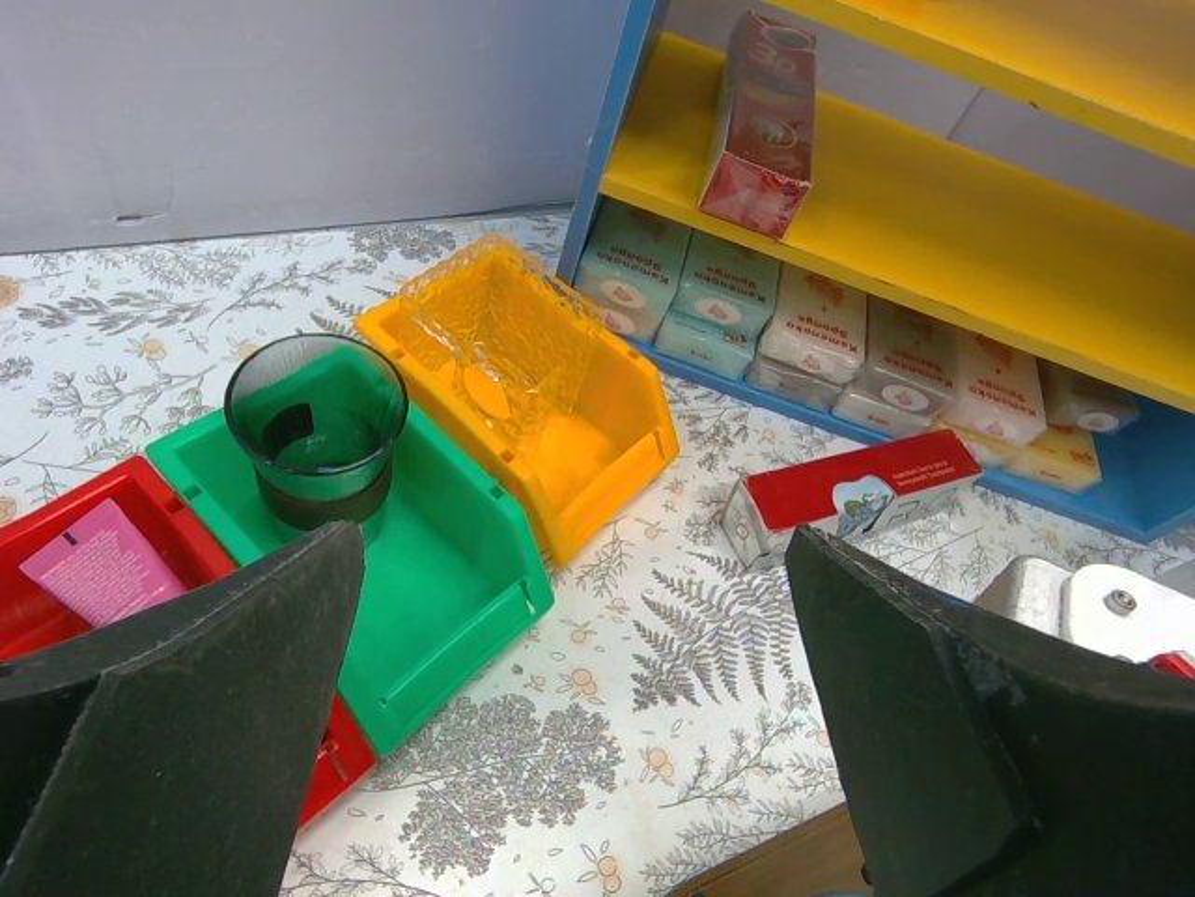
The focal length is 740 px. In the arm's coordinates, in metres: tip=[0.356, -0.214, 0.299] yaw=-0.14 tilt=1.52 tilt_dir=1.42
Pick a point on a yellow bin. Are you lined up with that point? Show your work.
Yellow bin: pixel (570, 419)
Spot straight below the gripper: (440, 807)
Offset right in the image ≈ 0.059 m
Offset up in the image ≈ 0.250 m
Image right, in the arm's axes = (cos(yaw), sin(yaw)) = (cos(-0.14), sin(-0.14)) = (0.990, -0.140)
Image up, in the arm's axes = (-sin(yaw), cos(yaw)) = (0.140, 0.990)
Move = offset right * image right + offset up * image up = 0.059 * (0.990, -0.140) + 0.250 * (0.140, 0.990) = (0.093, 0.239) m
Target = tip + move = (0.356, -0.214) + (0.093, 0.239) = (0.449, 0.025) m
Length of the move = sqrt(0.093^2 + 0.239^2) = 0.256 m
Lined up (within 0.02 m)? 0.256 >= 0.02, so no
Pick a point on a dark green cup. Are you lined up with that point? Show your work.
Dark green cup: pixel (318, 402)
Spot straight below the gripper: (440, 807)
Offset right in the image ≈ -0.096 m
Offset up in the image ≈ 0.183 m
Image right, in the arm's axes = (cos(yaw), sin(yaw)) = (cos(-0.14), sin(-0.14)) = (0.990, -0.140)
Image up, in the arm's axes = (-sin(yaw), cos(yaw)) = (0.140, 0.990)
Move = offset right * image right + offset up * image up = -0.096 * (0.990, -0.140) + 0.183 * (0.140, 0.990) = (-0.069, 0.195) m
Target = tip + move = (0.356, -0.214) + (-0.069, 0.195) = (0.287, -0.019) m
Length of the move = sqrt((-0.069)^2 + 0.195^2) = 0.207 m
Lined up (within 0.02 m)? 0.207 >= 0.02, so no
